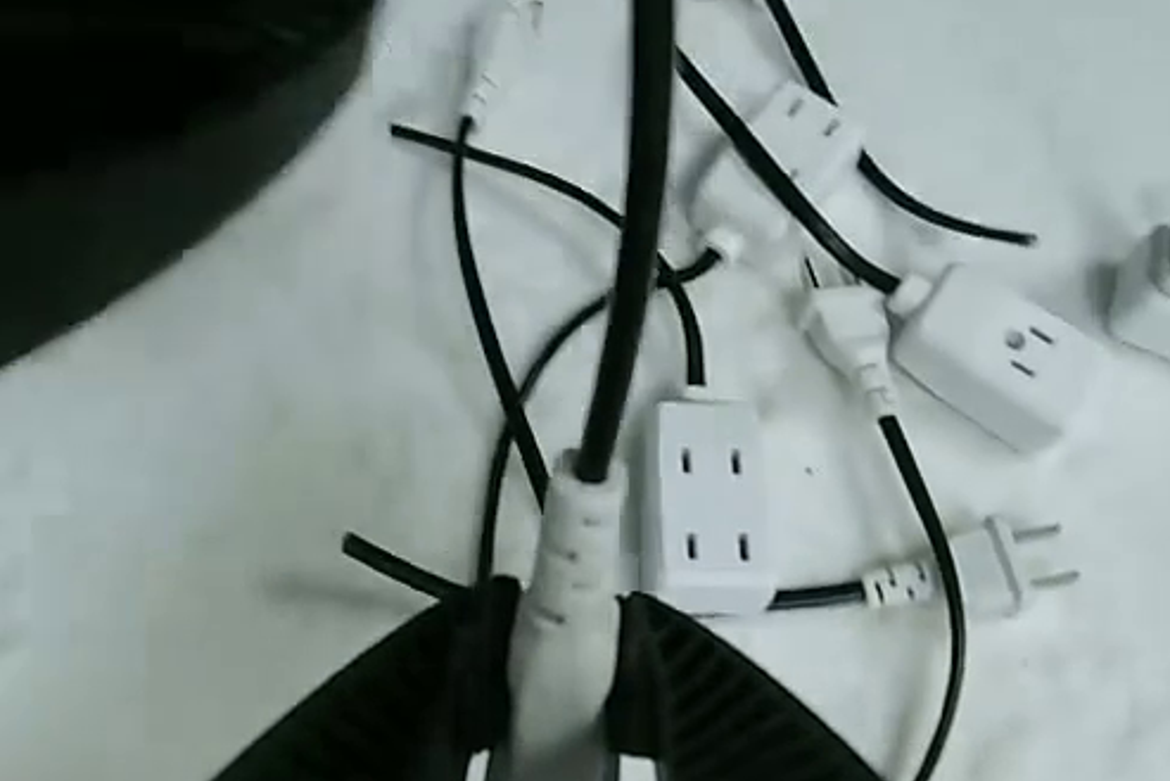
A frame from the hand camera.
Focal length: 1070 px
Query: The single outlet socket width?
1. 4.6 centimetres 2. 7.0 centimetres
Result: 1
Query: How far would I have to move to get from the single outlet socket located at (1005, 362) to the loose two-prong plug located at (993, 561) in a straight line?
1. 5.2 centimetres 2. 10.7 centimetres 3. 7.4 centimetres 4. 3.6 centimetres
Result: 1
Query: What's the straight distance from the white double outlet block located at (708, 504) over to the pale plug located at (549, 727)?
1. 13.4 centimetres 2. 6.3 centimetres
Result: 1
